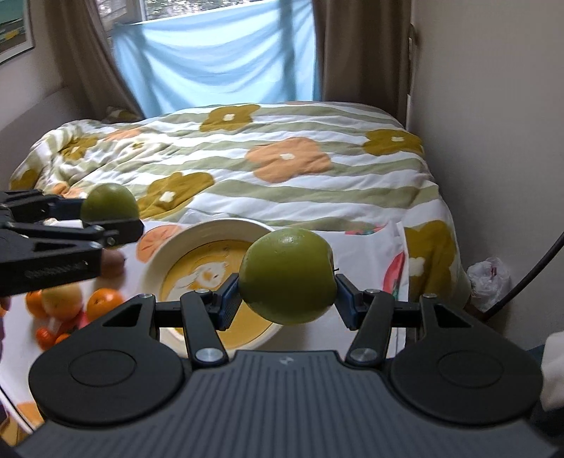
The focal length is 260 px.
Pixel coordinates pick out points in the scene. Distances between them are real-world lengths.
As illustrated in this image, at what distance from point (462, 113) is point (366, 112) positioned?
1.628 ft

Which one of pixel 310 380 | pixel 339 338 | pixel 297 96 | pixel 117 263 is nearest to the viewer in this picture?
pixel 310 380

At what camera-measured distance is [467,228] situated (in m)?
0.77

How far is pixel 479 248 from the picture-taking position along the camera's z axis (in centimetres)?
69.0

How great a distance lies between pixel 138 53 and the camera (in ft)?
4.17

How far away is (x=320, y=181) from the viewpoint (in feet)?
2.57

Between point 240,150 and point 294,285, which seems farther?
point 240,150

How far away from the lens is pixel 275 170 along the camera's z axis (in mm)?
827

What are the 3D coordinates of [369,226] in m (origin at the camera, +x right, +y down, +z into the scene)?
(0.206, 0.022, 0.620)

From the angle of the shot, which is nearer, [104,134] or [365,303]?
[365,303]

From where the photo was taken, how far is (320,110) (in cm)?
111.6

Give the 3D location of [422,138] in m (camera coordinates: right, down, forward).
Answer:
(0.666, -0.386, 1.111)

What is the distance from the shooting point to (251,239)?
361mm

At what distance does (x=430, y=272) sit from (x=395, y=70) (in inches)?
44.56

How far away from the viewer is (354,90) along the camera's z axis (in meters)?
1.28

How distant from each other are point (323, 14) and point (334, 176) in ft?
3.11

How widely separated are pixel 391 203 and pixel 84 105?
2.02m

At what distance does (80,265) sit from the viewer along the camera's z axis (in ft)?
0.34

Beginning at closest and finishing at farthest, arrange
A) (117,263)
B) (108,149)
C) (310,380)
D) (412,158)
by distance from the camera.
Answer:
(310,380), (117,263), (412,158), (108,149)

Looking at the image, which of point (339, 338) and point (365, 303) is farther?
point (339, 338)

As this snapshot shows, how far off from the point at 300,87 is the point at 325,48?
35.1 cm

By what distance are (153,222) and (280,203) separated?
0.37m

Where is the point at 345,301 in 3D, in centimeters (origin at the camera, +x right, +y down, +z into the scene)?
(2.6, 3.6, 10.9)
